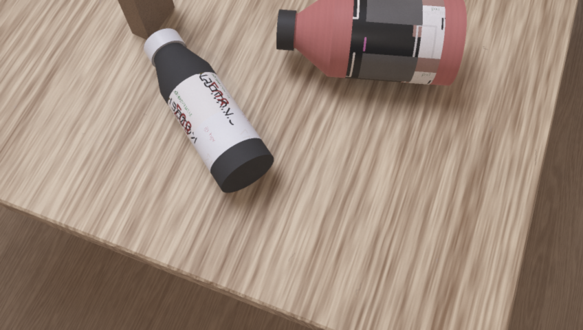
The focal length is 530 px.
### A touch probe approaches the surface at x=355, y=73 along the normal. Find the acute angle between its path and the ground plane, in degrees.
5 deg

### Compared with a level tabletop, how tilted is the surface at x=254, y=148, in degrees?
30 deg

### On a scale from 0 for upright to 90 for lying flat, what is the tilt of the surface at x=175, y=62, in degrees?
71 deg

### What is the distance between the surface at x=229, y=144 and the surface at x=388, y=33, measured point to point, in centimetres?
13.6 cm

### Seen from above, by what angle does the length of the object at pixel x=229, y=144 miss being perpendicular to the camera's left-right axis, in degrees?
34 deg

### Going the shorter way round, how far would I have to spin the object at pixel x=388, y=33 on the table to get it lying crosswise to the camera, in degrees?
5 deg

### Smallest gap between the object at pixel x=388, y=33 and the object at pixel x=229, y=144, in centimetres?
4.9 cm

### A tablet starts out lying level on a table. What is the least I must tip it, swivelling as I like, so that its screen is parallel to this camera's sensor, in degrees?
23 deg

